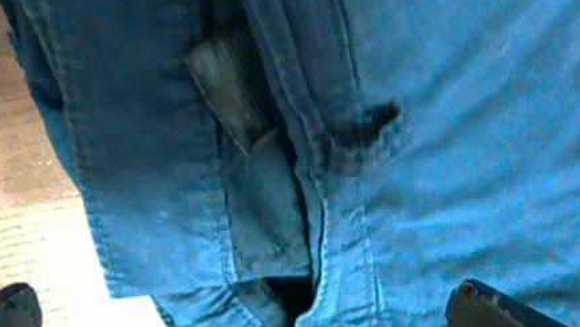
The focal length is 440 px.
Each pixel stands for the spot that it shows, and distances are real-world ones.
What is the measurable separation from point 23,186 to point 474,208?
176 millimetres

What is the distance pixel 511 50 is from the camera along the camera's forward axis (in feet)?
0.594

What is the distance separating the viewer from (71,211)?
158mm

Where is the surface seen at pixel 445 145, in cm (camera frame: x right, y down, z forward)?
(6.0, -0.7, 17.7)

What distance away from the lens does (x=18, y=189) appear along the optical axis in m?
0.150

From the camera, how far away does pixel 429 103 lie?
17.0cm

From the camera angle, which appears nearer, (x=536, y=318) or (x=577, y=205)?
(x=536, y=318)

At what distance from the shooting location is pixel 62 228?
0.157 metres

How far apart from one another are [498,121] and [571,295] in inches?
3.51

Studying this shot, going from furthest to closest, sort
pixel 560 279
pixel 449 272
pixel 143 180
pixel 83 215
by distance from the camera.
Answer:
pixel 560 279, pixel 449 272, pixel 83 215, pixel 143 180

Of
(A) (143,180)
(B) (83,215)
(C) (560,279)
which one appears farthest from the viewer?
(C) (560,279)

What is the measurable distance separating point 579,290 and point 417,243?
0.088 meters

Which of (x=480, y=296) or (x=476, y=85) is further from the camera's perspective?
(x=476, y=85)

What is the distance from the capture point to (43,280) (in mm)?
157

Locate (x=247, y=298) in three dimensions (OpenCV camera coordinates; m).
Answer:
(-0.016, 0.050, 0.162)

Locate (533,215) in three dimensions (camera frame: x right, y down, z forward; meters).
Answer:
(0.103, 0.022, 0.196)

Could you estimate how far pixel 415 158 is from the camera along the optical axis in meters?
0.172

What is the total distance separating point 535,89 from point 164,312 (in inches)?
6.86

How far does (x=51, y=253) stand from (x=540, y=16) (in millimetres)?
214

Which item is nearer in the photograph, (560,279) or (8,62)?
(8,62)

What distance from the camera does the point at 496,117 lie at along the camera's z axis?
18.4 centimetres

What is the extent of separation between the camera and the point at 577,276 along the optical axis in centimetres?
20.7

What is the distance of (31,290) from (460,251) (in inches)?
6.20
